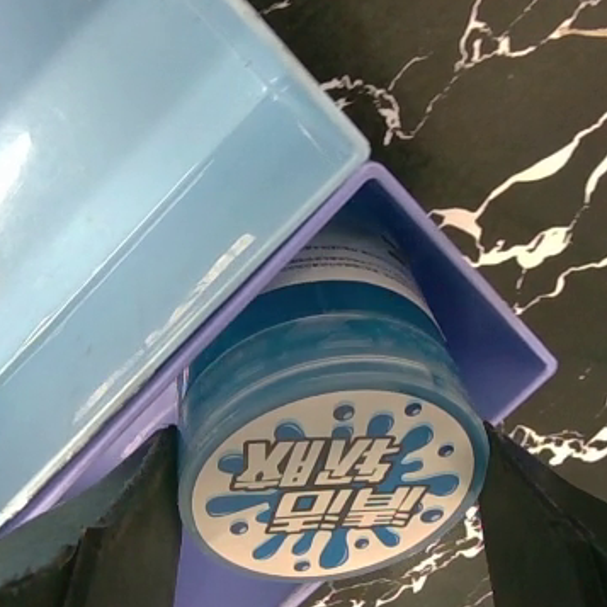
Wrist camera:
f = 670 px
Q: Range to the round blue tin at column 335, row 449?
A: 12.2 centimeters
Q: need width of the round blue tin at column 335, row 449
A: 5.5 centimeters
